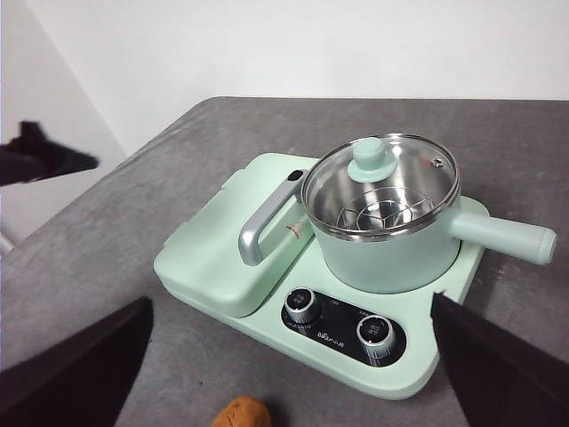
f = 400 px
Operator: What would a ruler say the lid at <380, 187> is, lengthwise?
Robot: I'd put the lid at <380, 187> at 0.151 meters.
